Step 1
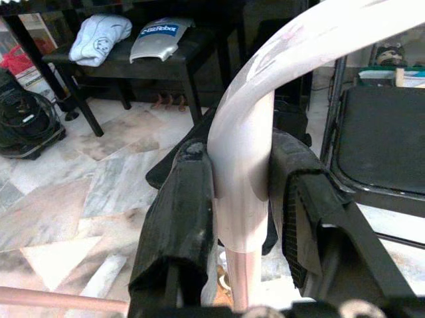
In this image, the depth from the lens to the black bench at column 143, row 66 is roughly 84.5 centimeters.
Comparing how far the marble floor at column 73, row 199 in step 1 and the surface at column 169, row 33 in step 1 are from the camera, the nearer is the surface at column 169, row 33 in step 1.
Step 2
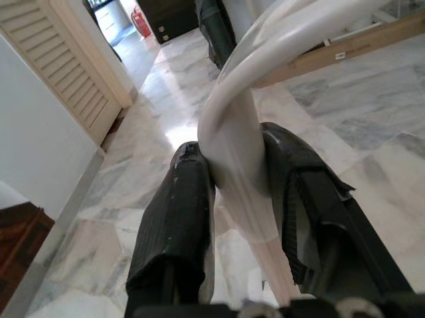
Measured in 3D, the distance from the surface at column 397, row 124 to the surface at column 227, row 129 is 110.5 centimeters.
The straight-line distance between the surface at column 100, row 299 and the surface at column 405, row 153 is 111.4 centimeters.
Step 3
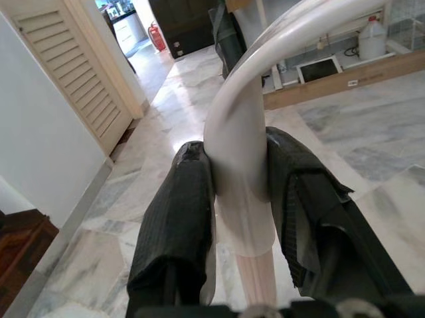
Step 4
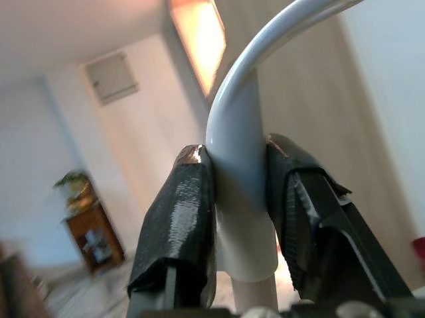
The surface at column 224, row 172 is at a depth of 8.4 centimeters.
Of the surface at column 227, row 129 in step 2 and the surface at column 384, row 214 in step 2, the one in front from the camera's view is the surface at column 227, row 129 in step 2.
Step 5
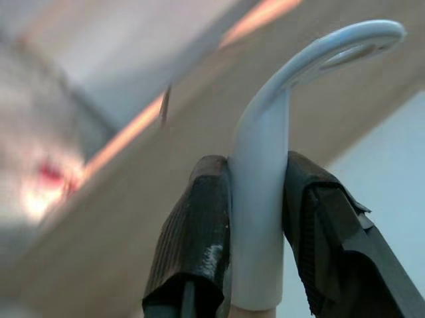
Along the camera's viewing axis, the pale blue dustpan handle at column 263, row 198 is 8.3 centimeters out.
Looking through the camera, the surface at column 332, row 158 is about 85.0 centimeters away.
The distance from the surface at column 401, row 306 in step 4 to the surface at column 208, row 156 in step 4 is 6.4 centimeters.
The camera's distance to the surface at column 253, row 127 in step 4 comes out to 8.0 centimeters.
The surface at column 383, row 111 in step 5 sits 84.0 centimeters from the camera.
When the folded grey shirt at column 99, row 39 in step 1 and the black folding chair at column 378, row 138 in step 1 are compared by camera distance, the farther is the folded grey shirt.
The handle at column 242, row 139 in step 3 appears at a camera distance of 7.6 centimeters.
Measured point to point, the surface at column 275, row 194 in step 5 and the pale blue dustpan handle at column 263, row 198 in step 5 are 0.4 centimeters apart.
